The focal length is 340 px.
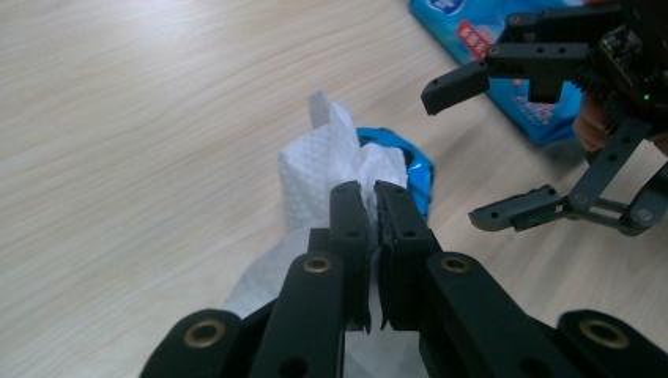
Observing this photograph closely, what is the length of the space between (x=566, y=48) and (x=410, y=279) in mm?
174

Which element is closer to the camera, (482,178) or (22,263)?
(22,263)

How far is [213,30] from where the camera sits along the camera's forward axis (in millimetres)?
269

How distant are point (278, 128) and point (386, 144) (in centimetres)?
7.6

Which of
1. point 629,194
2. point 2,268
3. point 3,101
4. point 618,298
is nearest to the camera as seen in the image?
point 2,268

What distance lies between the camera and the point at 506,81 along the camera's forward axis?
27.9 centimetres

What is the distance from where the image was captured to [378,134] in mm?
233

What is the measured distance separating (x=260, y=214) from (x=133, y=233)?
70 millimetres

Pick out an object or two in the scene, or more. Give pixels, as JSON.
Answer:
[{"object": "car", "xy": [413, 166]}, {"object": "wipe", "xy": [315, 166]}]

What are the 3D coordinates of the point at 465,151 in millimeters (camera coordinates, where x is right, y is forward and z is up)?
(103, 269, 30)

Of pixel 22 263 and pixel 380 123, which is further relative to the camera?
pixel 380 123

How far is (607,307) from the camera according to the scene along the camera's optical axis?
9.17 inches

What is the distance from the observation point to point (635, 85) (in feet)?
0.51

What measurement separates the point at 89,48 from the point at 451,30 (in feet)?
0.94

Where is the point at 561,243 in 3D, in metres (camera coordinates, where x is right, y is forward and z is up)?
(0.167, 0.249, -0.040)

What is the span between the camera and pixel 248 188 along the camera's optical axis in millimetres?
215

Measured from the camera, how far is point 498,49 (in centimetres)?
19.2

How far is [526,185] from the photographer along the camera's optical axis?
268 millimetres
